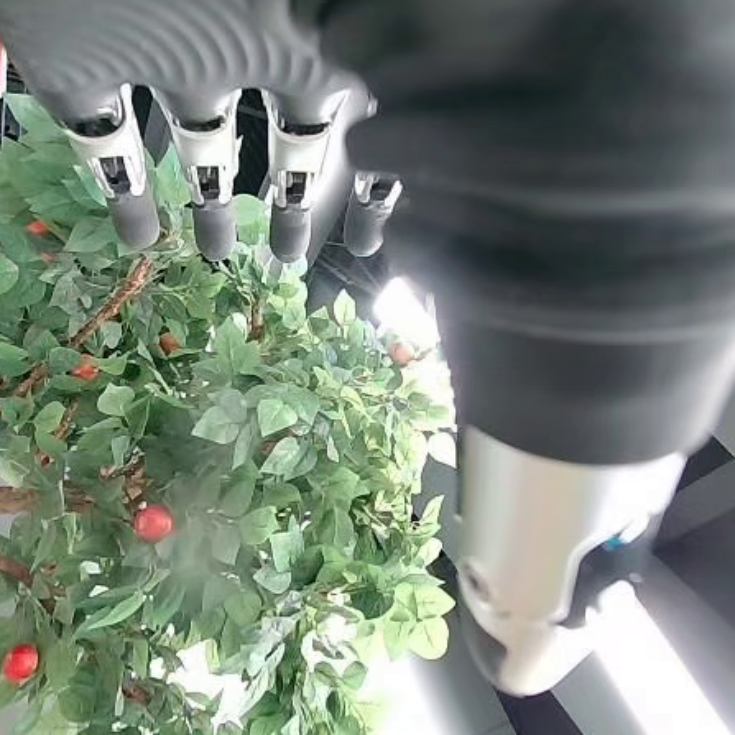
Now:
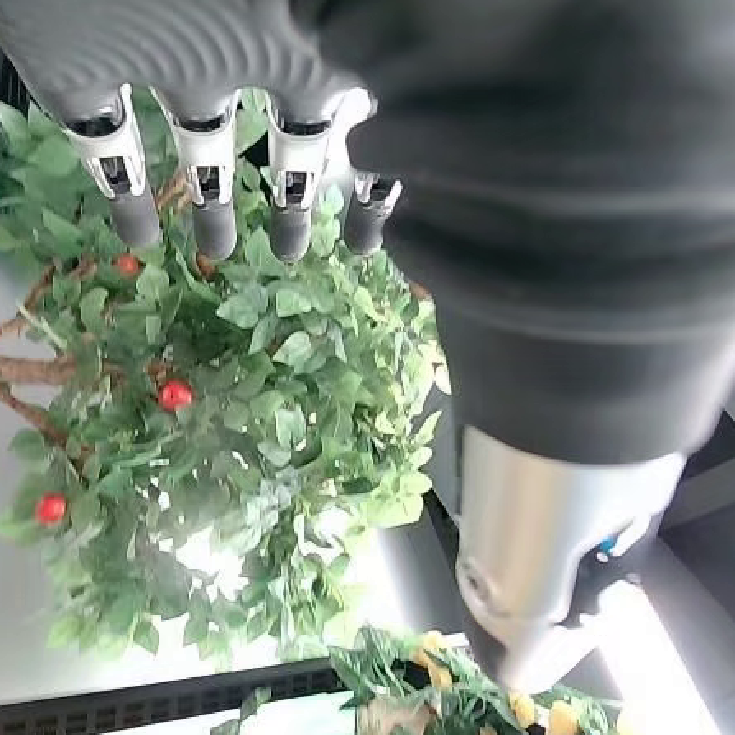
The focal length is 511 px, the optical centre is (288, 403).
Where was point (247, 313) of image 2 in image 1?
[226, 426]
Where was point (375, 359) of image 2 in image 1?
[366, 441]
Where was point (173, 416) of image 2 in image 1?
[153, 552]
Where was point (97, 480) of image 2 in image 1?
[72, 626]
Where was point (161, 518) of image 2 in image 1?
[150, 657]
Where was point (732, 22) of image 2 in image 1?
on the gripper
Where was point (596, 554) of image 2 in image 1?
on the gripper
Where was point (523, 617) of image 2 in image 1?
on the gripper
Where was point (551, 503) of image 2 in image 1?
on the gripper
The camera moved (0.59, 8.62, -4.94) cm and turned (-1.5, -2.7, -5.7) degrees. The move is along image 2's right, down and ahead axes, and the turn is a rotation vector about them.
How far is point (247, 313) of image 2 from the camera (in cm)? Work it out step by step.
In image 1: (226, 426)
Lens distortion: small
Corrected for the turn = (226, 426) rotated by (1.5, 2.7, 5.7) degrees = (249, 408)
Parallax in y = 408 - 313 = 95 px
Pixels from centre = 408 - 403 = 5 px
Depth = (focal length * move down - pixels from centre * move ahead) / parallax = (511 * 8.62 - 5 * (-4.94)) / 95 = (4404.82 - (-24.7)) / 95 = 4429.52 / 95 = 46.6 cm
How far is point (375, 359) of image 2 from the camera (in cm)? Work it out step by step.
In image 1: (366, 441)
Lens distortion: small
Corrected for the turn = (366, 441) rotated by (1.5, 2.7, 5.7) degrees = (387, 437)
Parallax in y = 437 - 359 = 78 px
Pixels from centre = 437 - 403 = 34 px
Depth = (focal length * move down - pixels from centre * move ahead) / parallax = (511 * 8.62 - 34 * (-4.94)) / 78 = (4404.82 - (-167.96)) / 78 = 4572.78 / 78 = 58.6 cm
